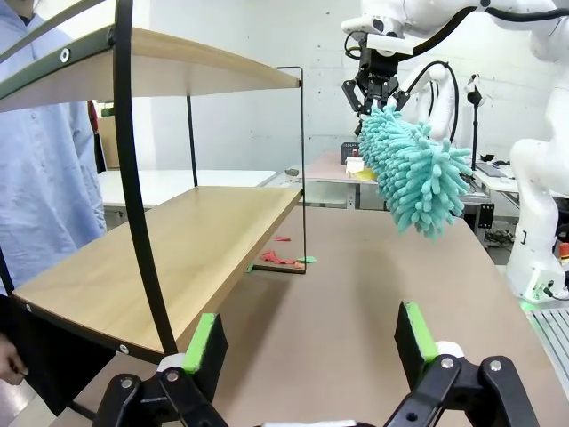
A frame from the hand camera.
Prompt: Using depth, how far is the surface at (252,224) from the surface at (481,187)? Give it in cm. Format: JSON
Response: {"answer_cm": 185.4}

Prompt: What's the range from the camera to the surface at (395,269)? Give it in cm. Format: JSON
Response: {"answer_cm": 59.0}

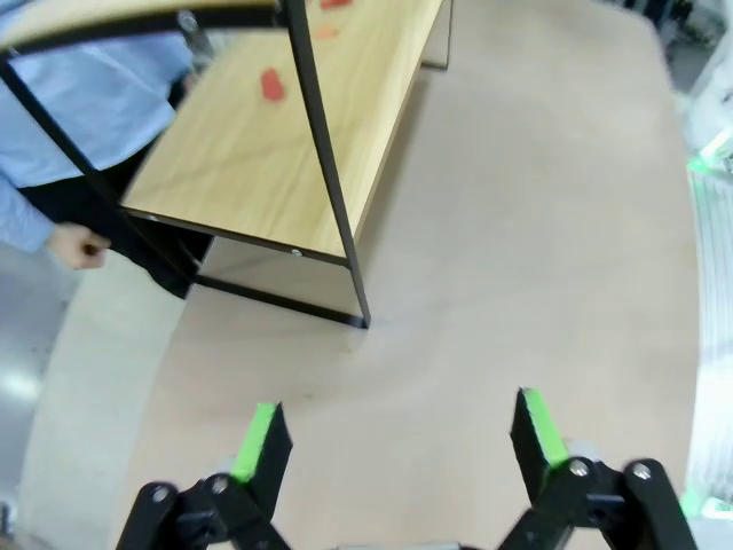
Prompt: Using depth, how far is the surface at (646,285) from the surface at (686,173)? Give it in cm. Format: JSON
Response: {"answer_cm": 22.4}

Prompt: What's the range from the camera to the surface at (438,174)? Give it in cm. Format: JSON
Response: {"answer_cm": 47.9}

